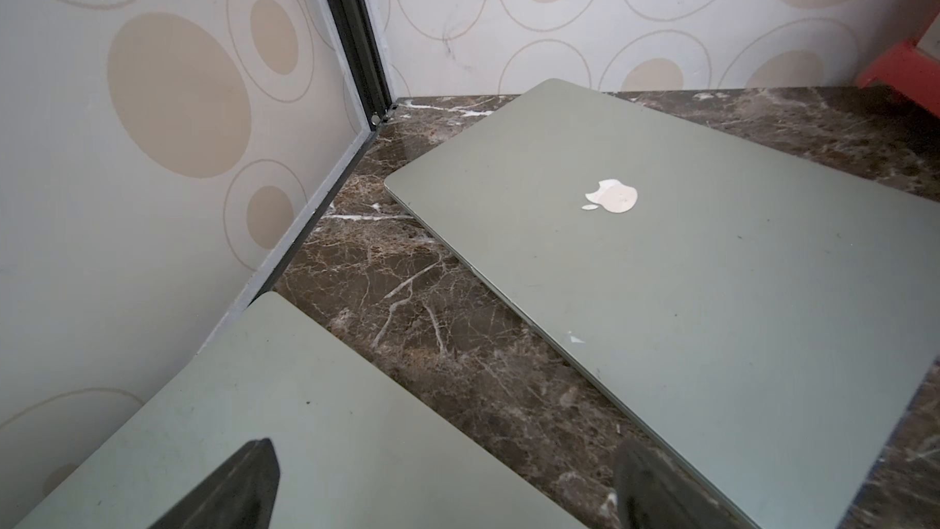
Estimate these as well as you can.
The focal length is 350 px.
What lateral offset separates the silver laptop @ [742, 303] from the gripper's fingertips?
A: 15.3 cm right B: 15.3 cm left
A
What's the approach distance from the fingertips to the silver laptop @ [742, 303]?
A: 5.6 cm B: 3.6 cm C: 8.5 cm
C
